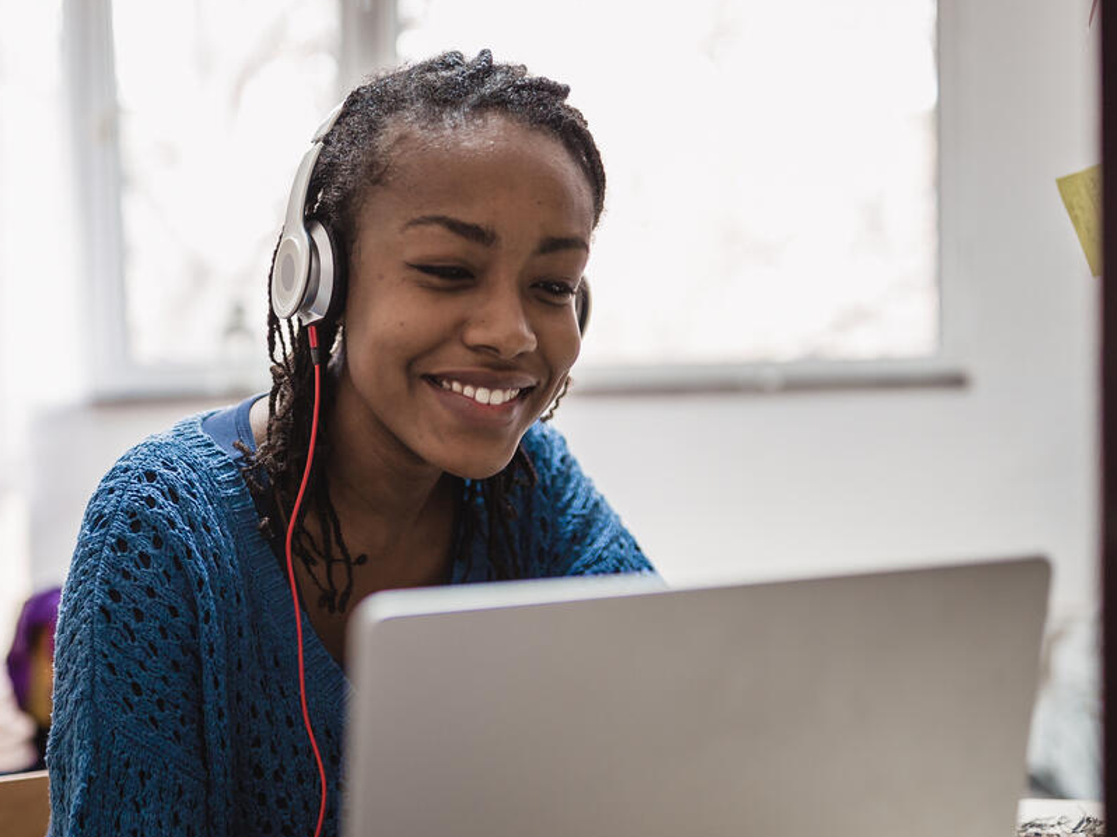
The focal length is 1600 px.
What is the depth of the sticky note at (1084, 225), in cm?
87.5
